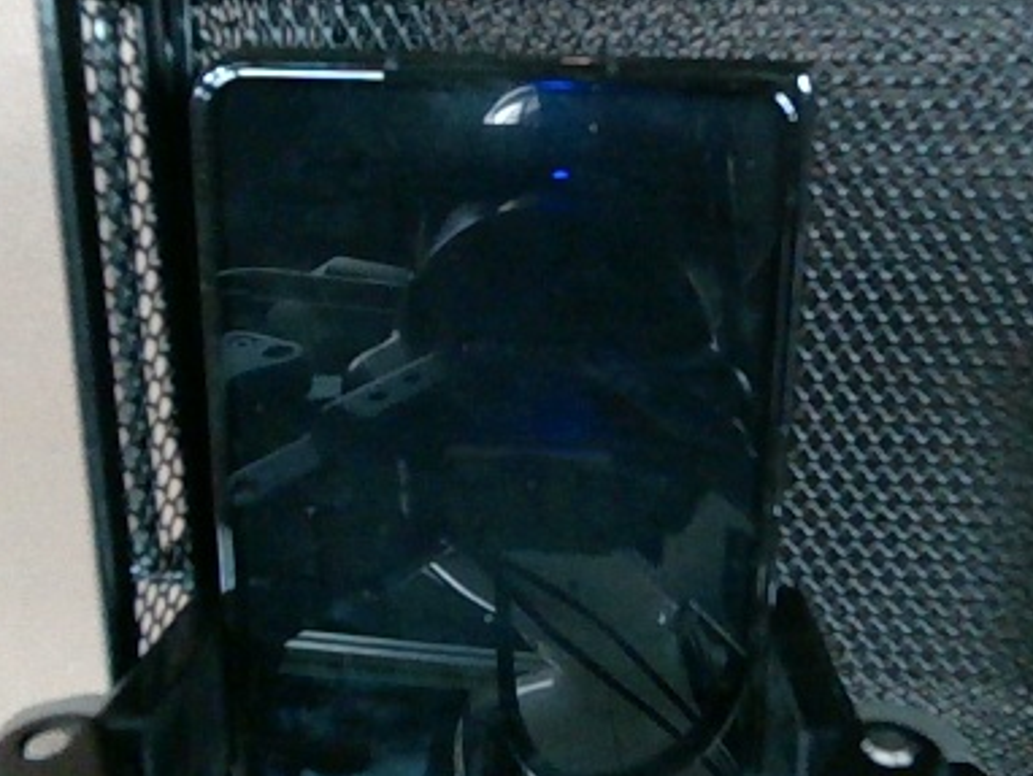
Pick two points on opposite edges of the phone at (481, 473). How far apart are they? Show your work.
Actual span ≈ 7.7 cm
Edges: (214, 469), (779, 478)
Span in pixels = √((779 - 214)² + (478 - 469)²) = 565 px
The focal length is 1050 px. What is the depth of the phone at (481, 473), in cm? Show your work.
Distance = focal length × actual span / span in pixels = 1050 × 7.7 / 565 = 14.3 cm
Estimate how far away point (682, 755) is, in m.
0.147
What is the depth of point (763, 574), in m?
0.142
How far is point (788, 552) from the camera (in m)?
0.274
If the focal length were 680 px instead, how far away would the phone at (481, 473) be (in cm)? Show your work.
Distance = focal length × actual span / span in pixels = 680 × 7.7 / 565 = 9.3 cm
